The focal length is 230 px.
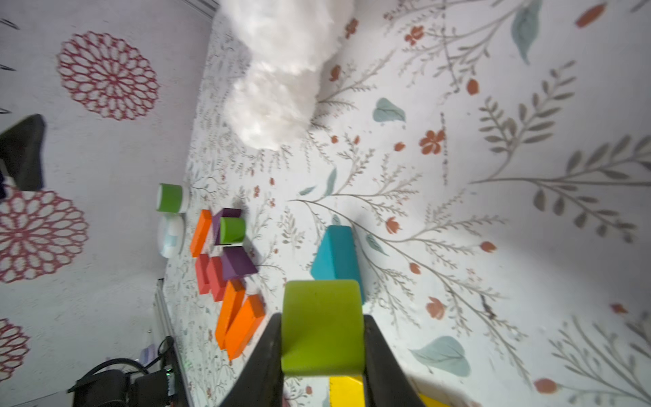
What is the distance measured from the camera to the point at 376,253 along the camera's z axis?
6.94 inches

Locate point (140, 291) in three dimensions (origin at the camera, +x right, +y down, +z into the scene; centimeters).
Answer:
(-53.2, 24.9, 66.1)

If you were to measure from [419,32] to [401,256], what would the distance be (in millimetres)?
155

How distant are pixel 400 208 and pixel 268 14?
0.444 ft

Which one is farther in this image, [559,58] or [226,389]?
[226,389]

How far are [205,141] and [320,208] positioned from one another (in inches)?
15.95

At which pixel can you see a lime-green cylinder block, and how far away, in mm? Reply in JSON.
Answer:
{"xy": [322, 327], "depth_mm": 81}

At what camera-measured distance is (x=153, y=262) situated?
2.191 ft

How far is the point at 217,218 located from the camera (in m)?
0.337

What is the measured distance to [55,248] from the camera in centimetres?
53.5

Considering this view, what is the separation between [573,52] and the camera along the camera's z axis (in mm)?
111

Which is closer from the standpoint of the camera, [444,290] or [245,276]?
[444,290]

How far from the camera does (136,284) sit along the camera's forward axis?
654 mm

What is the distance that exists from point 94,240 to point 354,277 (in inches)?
28.51

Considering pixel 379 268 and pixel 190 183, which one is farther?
pixel 190 183

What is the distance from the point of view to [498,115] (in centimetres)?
13.0

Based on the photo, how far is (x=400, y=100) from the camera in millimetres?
175

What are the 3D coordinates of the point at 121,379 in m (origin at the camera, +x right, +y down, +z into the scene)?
(-0.349, 0.291, 0.393)
